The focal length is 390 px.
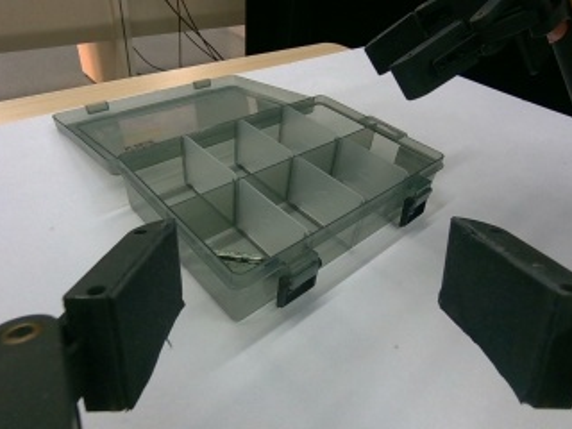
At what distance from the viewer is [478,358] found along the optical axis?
20.9cm

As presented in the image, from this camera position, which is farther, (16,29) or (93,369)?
(16,29)

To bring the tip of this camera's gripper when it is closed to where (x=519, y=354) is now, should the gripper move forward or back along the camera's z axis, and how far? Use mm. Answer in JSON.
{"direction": "back", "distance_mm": 39}

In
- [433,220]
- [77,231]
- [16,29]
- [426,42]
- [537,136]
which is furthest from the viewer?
[16,29]

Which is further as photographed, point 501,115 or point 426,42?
point 501,115

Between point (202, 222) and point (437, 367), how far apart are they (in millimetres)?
155

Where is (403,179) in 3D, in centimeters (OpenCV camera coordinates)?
(8.0, -2.4, 26.6)

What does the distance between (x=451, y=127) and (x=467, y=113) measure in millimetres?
55

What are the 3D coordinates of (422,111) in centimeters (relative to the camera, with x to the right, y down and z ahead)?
(16.2, -12.2, 46.0)

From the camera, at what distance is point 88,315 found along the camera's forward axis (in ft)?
0.211

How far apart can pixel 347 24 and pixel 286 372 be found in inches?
50.57

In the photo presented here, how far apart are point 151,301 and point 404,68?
194 millimetres

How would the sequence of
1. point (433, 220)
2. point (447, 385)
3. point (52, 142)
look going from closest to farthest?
point (447, 385)
point (433, 220)
point (52, 142)

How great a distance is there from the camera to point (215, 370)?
0.187m

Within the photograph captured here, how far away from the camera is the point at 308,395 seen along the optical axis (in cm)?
18.3

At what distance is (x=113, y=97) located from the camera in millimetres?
451

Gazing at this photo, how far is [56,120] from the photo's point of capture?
338 millimetres

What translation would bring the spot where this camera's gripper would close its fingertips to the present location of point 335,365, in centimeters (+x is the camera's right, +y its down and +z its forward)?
(1.6, 7.0, 8.4)

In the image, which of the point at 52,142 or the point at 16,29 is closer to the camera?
the point at 52,142

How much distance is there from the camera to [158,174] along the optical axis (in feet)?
0.913

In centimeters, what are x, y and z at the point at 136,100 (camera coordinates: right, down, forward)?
(-15.6, -11.8, 40.0)

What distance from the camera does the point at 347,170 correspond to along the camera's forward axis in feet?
0.984

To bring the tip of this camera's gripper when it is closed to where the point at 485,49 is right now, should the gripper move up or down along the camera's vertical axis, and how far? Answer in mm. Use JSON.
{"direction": "up", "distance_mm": 97}

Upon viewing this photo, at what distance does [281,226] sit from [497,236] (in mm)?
148

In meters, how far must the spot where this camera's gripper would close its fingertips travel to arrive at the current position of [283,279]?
0.095

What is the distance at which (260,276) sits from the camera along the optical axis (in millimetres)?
189
